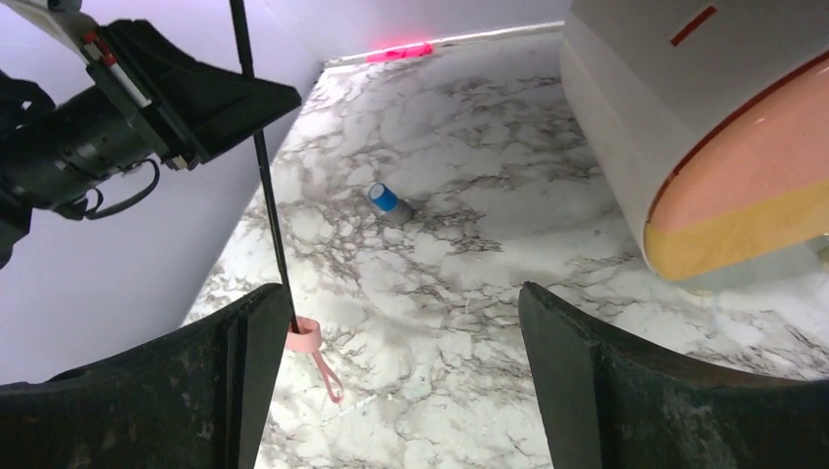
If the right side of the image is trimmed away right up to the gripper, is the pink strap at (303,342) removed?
no
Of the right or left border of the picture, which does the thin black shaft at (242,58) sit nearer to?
left
